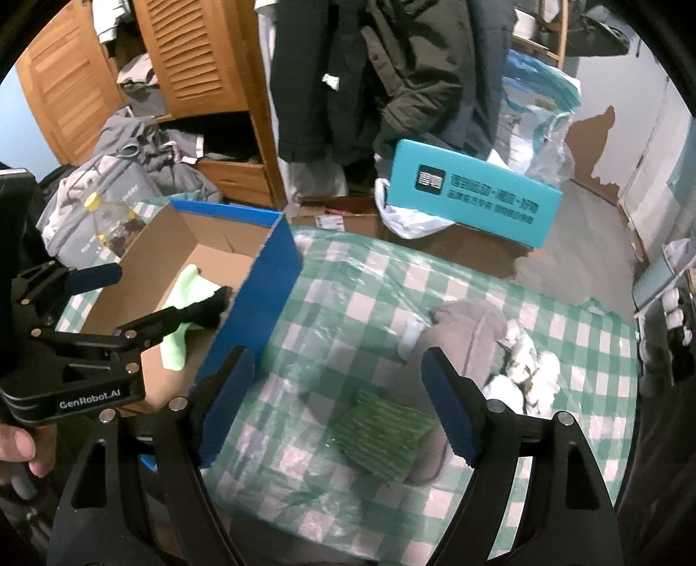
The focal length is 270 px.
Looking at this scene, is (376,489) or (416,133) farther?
(416,133)

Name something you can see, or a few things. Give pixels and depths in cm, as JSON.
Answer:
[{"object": "grey padded cushion", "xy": [470, 335], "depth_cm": 25.7}, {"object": "desk", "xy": [348, 283], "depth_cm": 35.5}]

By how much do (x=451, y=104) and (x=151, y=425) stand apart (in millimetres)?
528

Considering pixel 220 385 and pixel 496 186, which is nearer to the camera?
pixel 220 385

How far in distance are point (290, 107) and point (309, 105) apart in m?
0.041

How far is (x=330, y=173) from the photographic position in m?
0.802

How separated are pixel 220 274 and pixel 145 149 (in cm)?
74.2

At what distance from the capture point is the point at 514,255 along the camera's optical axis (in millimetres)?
517

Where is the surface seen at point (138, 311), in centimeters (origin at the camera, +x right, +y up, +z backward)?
(-31.5, -4.7, -33.8)

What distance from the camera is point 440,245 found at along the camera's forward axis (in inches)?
22.05

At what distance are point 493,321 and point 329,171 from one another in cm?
69.3

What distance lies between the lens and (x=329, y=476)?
237mm

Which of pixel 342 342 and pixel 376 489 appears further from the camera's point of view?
pixel 342 342

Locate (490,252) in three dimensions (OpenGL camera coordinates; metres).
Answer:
(0.345, 0.065, -0.530)

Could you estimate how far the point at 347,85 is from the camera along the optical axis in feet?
1.408

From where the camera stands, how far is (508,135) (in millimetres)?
374

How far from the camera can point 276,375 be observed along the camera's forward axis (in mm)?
298

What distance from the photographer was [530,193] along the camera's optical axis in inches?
15.09
